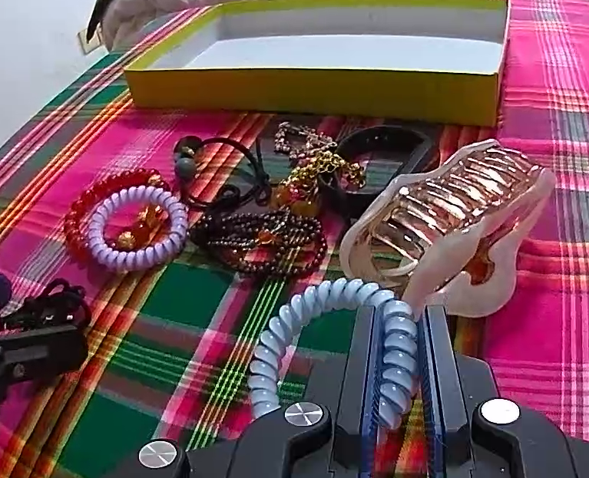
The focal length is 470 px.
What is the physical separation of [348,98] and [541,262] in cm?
15.8

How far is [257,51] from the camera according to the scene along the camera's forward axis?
15.55 inches

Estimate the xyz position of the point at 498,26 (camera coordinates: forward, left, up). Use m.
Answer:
(0.326, -0.158, 0.172)

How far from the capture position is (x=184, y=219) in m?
0.236

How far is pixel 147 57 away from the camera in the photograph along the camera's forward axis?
1.200ft

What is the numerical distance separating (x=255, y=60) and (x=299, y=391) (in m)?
0.300

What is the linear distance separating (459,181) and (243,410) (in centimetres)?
11.2

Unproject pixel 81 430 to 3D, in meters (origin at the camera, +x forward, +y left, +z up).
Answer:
(0.167, 0.090, -0.077)

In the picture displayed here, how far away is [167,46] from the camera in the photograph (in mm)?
384

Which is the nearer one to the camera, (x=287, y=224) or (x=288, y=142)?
(x=287, y=224)

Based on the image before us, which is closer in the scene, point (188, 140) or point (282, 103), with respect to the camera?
point (188, 140)

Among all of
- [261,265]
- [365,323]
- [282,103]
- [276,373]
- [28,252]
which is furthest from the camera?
[282,103]

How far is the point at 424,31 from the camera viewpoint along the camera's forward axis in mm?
359

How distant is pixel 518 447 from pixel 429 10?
371mm

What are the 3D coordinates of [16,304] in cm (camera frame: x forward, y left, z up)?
(22.8, 15.6, -3.8)

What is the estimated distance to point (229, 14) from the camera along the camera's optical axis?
43.2 centimetres

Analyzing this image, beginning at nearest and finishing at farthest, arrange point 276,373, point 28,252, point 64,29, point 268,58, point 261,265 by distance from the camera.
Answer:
point 276,373, point 261,265, point 28,252, point 268,58, point 64,29

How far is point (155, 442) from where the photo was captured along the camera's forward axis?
0.250ft

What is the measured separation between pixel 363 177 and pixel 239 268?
7.8 centimetres

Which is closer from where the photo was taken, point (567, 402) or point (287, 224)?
point (567, 402)

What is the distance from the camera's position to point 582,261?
17.1 cm

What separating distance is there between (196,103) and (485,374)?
0.298m

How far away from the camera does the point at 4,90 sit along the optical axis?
4.203 feet
